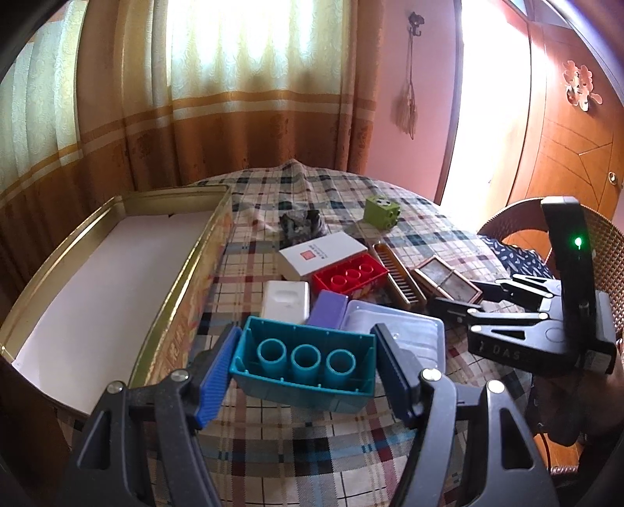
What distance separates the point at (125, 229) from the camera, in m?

~0.27 meters

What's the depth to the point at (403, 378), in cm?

~7 centimeters

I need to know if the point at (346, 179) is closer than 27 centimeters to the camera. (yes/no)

no

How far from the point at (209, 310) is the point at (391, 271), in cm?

~17 centimeters

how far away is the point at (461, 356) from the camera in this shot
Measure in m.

~0.15 meters

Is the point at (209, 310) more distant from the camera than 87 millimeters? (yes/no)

yes

